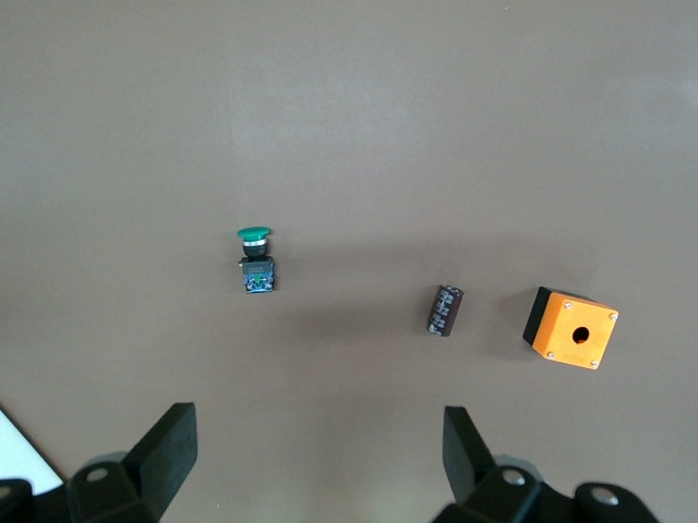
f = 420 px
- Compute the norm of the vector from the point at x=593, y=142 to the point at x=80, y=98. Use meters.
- 0.623 meters
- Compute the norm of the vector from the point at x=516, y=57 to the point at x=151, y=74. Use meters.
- 0.431 meters
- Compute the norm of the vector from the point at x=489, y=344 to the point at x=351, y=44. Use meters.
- 0.420 meters
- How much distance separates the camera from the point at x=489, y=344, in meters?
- 0.572 meters
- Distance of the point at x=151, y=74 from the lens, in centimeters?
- 49.0 centimeters
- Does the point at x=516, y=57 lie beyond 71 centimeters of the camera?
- nope
